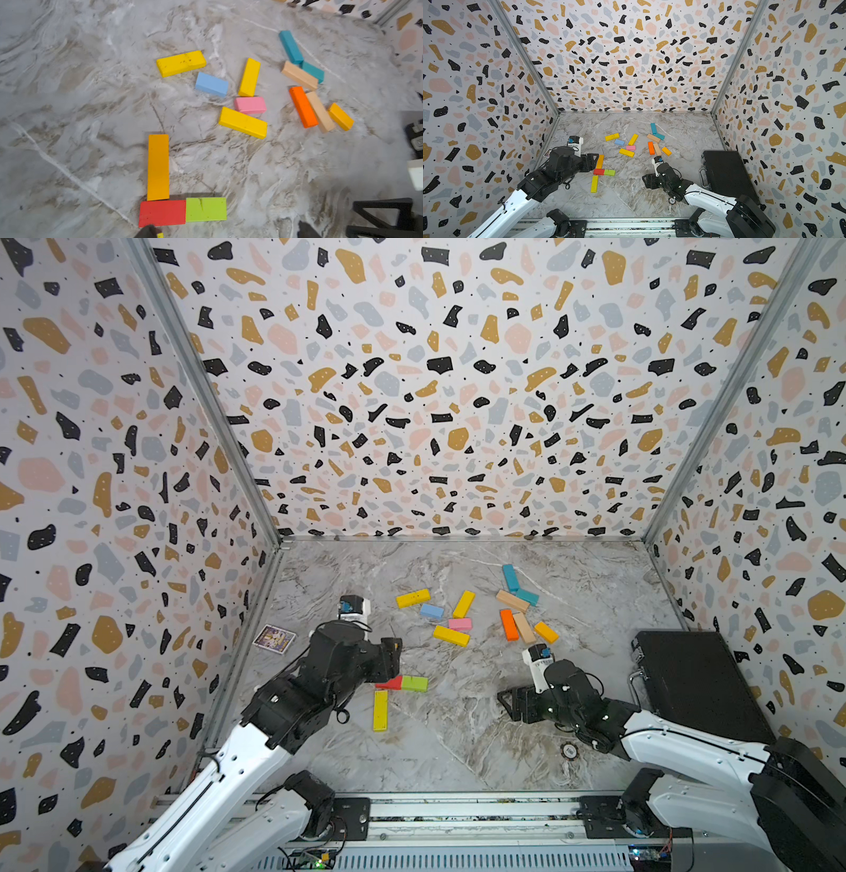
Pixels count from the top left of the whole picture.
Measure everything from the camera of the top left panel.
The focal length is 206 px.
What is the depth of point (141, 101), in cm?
34.6
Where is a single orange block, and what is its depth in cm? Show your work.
Location: (302, 107)
Opposite edges: (295, 87), (312, 127)
Size in pixels = sqrt((312 - 295)**2 + (127 - 87)**2) = 43 px
Real size ~ 8.9 cm
Depth = focal length * real size / size in pixels = 206 * 8.9 / 43 = 42.6 cm
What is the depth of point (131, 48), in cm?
38.1
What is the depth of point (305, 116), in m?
0.425
